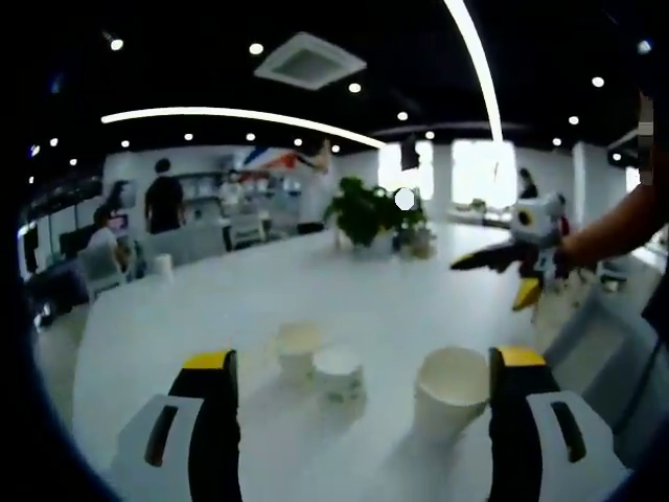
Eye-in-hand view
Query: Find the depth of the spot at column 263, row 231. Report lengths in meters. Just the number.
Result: 2.81
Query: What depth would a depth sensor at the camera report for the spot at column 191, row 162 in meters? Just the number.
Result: 3.45
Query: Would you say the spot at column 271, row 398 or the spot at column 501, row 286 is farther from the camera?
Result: spot at column 501, row 286
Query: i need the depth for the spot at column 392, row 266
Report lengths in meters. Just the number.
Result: 0.77
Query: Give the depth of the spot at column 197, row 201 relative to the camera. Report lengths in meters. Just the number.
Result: 3.70
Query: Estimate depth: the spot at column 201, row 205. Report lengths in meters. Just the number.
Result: 3.78
